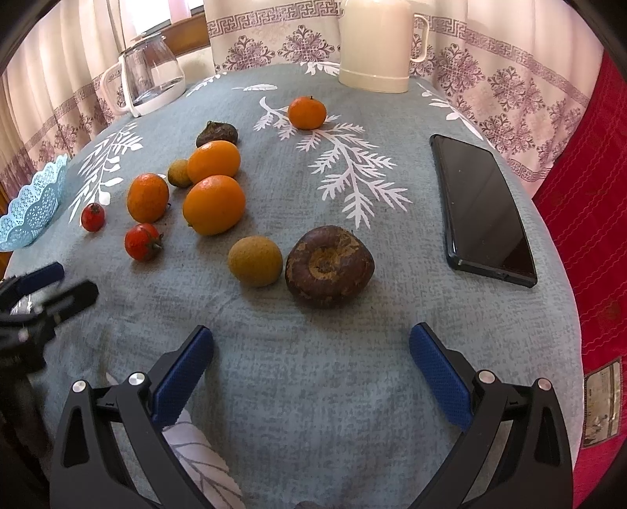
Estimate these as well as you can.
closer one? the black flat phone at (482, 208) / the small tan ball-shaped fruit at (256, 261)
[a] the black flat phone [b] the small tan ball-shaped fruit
b
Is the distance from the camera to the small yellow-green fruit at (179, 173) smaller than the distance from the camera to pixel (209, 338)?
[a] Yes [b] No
b
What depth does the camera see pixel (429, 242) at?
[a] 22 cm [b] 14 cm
b
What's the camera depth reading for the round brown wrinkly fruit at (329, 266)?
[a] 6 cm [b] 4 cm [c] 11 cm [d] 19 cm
c
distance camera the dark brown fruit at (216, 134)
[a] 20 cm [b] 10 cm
a
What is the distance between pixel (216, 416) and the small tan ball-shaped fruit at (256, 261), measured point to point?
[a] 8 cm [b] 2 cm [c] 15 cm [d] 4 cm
a
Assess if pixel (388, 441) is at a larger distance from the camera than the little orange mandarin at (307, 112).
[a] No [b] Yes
a
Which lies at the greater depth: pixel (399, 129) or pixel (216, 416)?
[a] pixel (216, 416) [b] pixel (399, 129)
b
